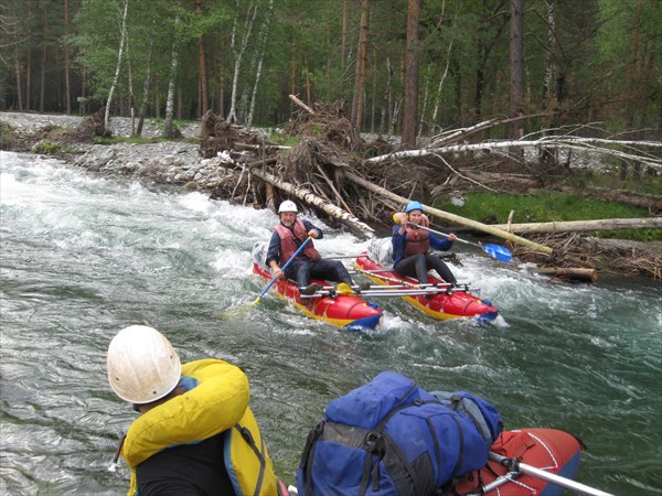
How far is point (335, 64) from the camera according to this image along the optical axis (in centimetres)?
2578

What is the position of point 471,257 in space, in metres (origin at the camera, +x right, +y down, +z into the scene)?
(2.63, 0.18, 10.59)

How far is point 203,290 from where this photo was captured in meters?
7.73

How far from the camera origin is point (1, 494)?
11.1ft

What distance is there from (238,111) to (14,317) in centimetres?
2688

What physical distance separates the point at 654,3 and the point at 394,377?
1698 centimetres

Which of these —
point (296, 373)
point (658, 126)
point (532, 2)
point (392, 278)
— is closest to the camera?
point (296, 373)

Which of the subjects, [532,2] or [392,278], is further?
[532,2]

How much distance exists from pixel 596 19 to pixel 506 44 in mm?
3823

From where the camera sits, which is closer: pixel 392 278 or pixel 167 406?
pixel 167 406

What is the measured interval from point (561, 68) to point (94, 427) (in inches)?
553

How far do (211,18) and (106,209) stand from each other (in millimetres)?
10969

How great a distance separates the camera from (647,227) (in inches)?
399

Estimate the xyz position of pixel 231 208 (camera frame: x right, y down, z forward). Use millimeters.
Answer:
(-2356, -924, 13383)

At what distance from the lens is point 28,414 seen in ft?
14.0

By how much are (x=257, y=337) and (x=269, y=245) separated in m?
1.49

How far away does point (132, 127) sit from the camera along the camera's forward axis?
2434 cm

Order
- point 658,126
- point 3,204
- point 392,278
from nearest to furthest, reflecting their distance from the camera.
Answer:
point 392,278 → point 3,204 → point 658,126

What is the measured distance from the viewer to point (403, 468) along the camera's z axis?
7.35 feet

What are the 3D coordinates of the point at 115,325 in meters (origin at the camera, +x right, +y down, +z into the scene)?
(-2.34, 0.84, 6.15)

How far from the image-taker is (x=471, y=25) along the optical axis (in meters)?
16.3

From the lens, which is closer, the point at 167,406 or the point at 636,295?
the point at 167,406

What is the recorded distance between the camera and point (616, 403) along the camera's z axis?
16.4 feet
